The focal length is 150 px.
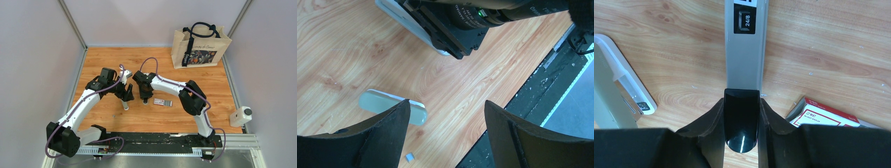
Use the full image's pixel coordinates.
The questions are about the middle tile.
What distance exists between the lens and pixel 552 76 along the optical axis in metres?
0.387

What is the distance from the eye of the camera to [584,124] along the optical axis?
447 millimetres

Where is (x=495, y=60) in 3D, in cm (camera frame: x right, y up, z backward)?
(10.2, 5.4, -32.9)

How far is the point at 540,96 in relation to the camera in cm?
38.0

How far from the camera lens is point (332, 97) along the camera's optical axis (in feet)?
0.785

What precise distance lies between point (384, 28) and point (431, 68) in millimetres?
103

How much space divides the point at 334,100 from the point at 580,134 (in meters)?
0.625

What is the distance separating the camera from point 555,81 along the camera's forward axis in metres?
0.389

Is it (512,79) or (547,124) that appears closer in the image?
(512,79)

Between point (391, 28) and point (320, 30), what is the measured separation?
102mm

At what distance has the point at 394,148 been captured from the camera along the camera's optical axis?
4.16 inches

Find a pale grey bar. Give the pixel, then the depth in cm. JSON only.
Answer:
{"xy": [379, 103], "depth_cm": 22.4}

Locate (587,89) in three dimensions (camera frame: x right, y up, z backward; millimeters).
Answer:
(405, -13, -435)

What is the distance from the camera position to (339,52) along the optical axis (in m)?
0.235

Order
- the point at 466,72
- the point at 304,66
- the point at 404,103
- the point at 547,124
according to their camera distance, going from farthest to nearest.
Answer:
1. the point at 547,124
2. the point at 466,72
3. the point at 304,66
4. the point at 404,103

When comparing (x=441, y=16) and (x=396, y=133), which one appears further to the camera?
(x=441, y=16)

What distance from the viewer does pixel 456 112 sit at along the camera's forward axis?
31.4 centimetres

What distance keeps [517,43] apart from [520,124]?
305 mm
